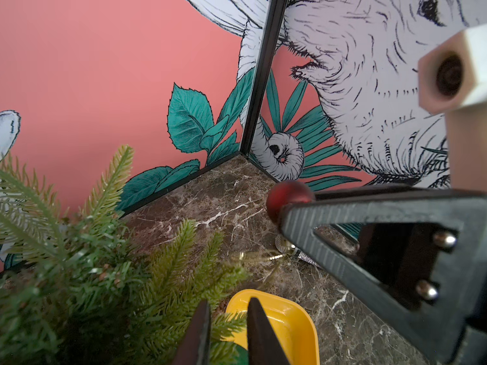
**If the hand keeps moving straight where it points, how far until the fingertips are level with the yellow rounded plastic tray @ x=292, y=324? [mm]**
200 mm

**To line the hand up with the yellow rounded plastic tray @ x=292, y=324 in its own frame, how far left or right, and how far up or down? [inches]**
4.9 in to the right, then 12.8 in down

